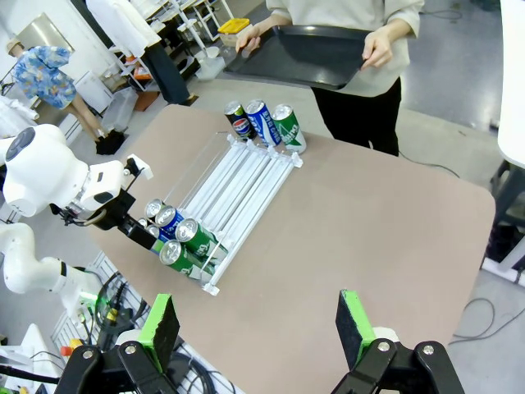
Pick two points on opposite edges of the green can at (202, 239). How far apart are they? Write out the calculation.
Physical size ≈ 5.3 cm
Opposite edges: (193, 252), (209, 231)
Size in the image = √((209 − 193)² + (252 − 231)²) = 26 px
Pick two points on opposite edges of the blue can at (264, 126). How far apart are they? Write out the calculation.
Physical size ≈ 13.1 cm
Opposite edges: (251, 100), (274, 145)
Size in the image = √((274 − 251)² + (145 − 100)²) = 51 px
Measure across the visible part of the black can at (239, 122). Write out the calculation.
Physical size ≈ 11.3 cm
Opposite edges: (229, 102), (248, 138)
Size in the image = √((248 − 229)² + (138 − 102)²) = 41 px
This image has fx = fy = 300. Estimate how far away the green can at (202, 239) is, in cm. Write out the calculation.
Distance from the camera = focal length × physical size ÷ size in the image = 300 × 5.3 ÷ 26 = 61.2 cm
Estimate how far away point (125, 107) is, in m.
3.11
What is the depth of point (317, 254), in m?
0.59
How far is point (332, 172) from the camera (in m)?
0.68
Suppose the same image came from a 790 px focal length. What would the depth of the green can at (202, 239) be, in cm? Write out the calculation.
Distance from the camera = focal length × physical size ÷ size in the image = 790 × 5.3 ÷ 26 = 161.0 cm
